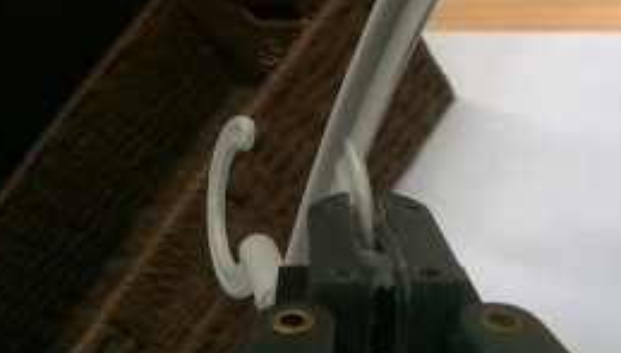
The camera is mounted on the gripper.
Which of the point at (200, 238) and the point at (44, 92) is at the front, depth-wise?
the point at (200, 238)
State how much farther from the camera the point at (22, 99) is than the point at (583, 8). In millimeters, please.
~755 mm
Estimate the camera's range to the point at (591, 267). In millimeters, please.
~235 mm
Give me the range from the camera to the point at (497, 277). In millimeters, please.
~260 mm
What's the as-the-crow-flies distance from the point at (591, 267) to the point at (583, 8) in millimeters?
~184 mm
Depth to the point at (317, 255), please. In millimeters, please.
~88 mm
